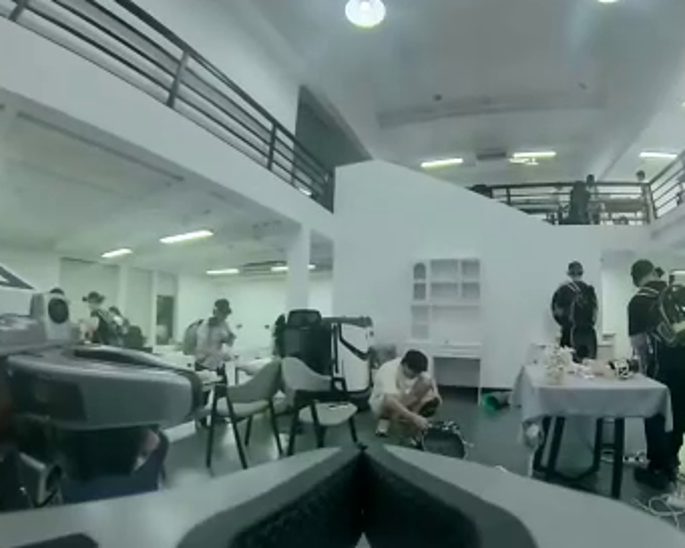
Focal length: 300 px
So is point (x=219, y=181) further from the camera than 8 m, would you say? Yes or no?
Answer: no
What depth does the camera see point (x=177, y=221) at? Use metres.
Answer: ~5.305 m
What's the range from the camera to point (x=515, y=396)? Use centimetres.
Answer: ~220.4 cm
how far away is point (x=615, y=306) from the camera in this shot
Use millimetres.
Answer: ~5370 mm
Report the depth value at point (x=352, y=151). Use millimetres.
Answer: ~8431 mm
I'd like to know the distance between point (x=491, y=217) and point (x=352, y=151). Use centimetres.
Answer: ~500.9 cm
